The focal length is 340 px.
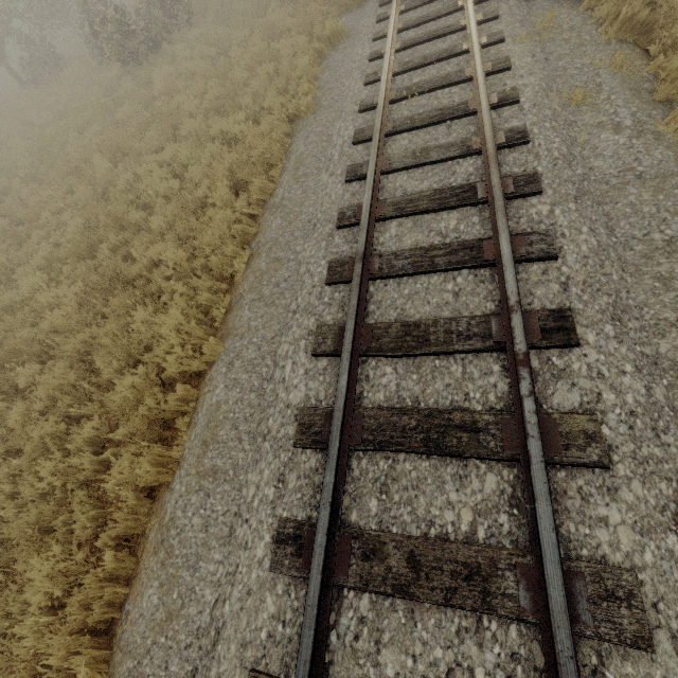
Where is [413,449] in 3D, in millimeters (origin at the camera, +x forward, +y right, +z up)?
(2857, 630, -933)

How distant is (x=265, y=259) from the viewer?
5195 millimetres

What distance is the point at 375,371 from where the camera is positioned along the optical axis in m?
3.41

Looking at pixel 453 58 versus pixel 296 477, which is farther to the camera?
pixel 453 58

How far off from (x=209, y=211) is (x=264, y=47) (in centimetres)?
790

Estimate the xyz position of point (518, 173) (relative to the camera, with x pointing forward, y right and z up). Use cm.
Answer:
(407, 216, 199)

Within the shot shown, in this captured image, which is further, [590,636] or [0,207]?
[0,207]

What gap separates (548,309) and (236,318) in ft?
12.5

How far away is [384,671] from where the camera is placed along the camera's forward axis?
2262mm

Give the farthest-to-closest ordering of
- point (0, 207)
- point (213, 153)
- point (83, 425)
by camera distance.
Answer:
point (0, 207) → point (213, 153) → point (83, 425)

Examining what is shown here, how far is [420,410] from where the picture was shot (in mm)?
3010

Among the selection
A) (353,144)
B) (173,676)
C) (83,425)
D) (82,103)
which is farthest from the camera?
(82,103)

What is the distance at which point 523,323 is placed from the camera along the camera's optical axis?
10.1 feet

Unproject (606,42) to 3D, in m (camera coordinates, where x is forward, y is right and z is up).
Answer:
(5.24, 4.14, 4.58)

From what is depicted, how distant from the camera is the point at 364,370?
136 inches

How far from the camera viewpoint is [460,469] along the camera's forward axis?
2715mm

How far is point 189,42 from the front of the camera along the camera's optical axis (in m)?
15.3

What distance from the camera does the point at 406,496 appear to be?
2748 millimetres

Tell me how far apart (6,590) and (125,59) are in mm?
20106

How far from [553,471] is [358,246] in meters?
2.94

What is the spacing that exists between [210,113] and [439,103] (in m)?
7.73

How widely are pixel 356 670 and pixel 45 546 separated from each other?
13.1 feet

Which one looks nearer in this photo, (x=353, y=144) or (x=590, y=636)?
(x=590, y=636)
